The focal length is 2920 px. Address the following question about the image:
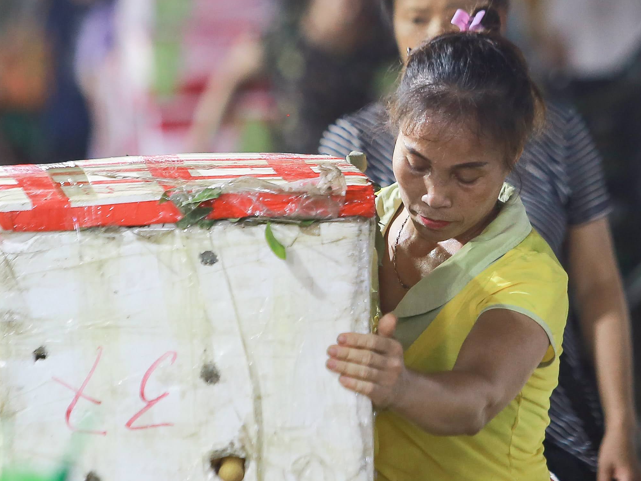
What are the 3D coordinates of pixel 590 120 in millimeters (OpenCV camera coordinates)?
(1105, -493, 11942)

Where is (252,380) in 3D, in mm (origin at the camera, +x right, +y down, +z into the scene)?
(-81, 167, 3477)

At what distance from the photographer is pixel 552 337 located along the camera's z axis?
387cm

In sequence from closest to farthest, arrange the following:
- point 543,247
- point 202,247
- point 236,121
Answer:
point 202,247, point 543,247, point 236,121

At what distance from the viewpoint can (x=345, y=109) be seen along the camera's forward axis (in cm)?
1028

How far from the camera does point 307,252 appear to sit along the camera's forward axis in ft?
11.4

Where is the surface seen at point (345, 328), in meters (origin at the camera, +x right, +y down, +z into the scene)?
(0.03, 0.11, 3.50)

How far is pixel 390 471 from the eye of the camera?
4060 millimetres

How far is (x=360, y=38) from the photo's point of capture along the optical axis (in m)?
10.2

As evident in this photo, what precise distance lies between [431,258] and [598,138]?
7921 mm

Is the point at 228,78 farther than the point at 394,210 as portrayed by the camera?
Yes

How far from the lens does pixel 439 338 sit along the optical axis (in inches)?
154

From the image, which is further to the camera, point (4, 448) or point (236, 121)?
point (236, 121)

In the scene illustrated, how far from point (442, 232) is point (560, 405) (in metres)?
1.02

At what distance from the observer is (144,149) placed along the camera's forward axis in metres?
16.7

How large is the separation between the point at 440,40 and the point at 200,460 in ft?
2.77

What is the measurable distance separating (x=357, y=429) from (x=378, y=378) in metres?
0.10

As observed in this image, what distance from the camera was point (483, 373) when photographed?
12.0 feet

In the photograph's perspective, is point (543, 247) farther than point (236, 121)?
No

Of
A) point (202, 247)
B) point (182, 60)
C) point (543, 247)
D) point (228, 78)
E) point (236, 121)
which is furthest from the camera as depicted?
point (182, 60)

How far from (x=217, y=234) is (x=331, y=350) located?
0.66 feet

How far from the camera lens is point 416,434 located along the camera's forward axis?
13.2 feet

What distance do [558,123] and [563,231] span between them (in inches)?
7.8
